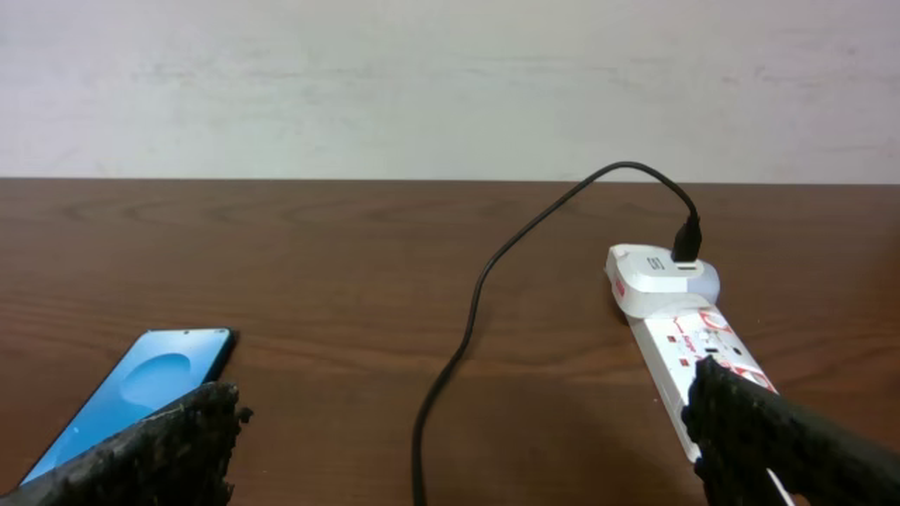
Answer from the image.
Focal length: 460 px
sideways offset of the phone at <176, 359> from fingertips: Left 20 centimeters
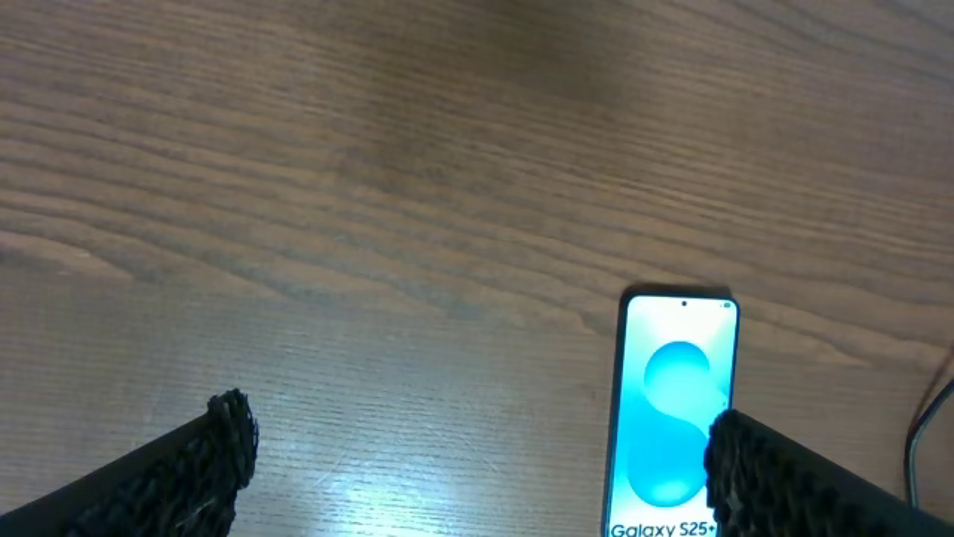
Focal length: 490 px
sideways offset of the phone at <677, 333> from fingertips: Right 12 centimeters
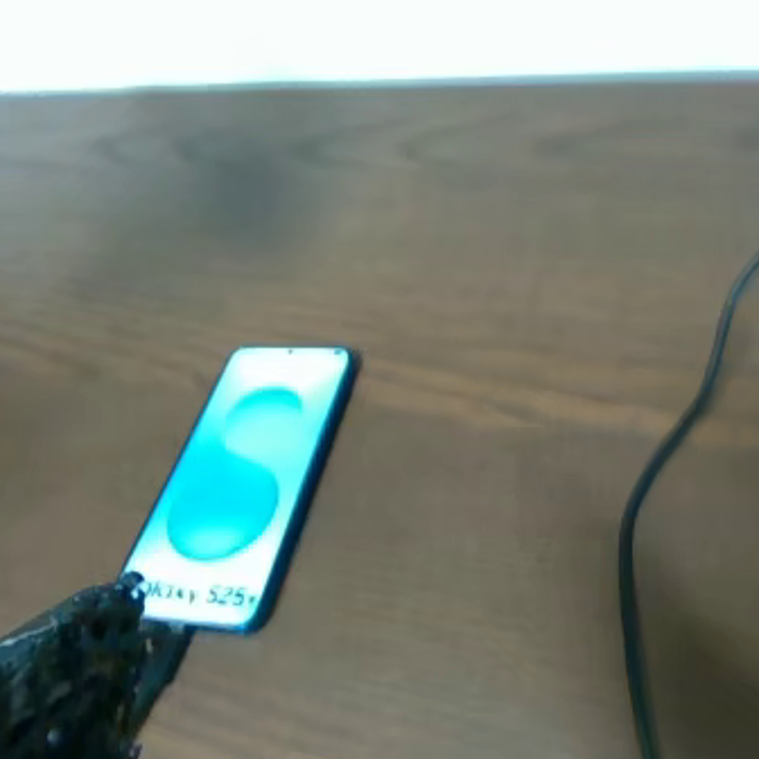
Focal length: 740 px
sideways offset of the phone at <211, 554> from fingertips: Left 12 centimeters
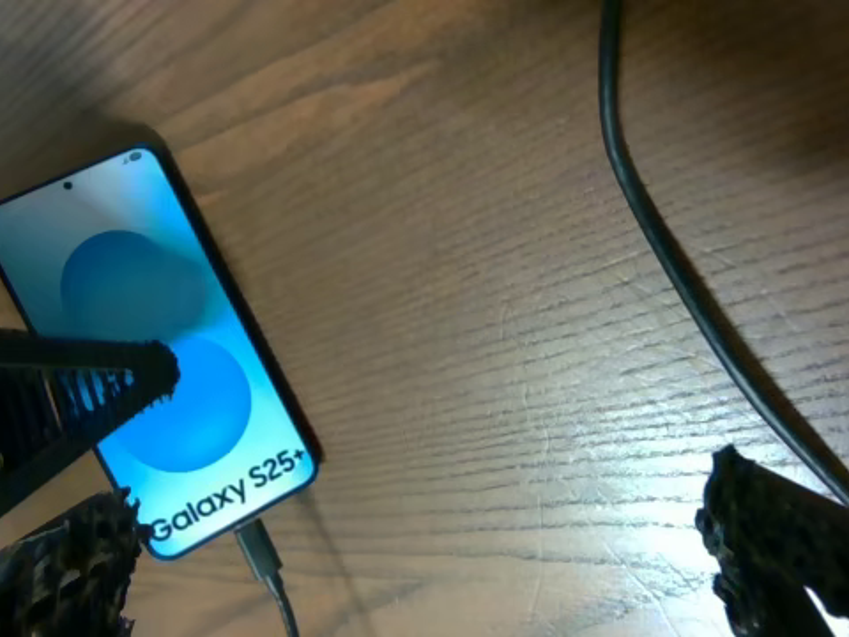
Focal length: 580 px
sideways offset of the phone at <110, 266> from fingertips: Left 12 centimeters
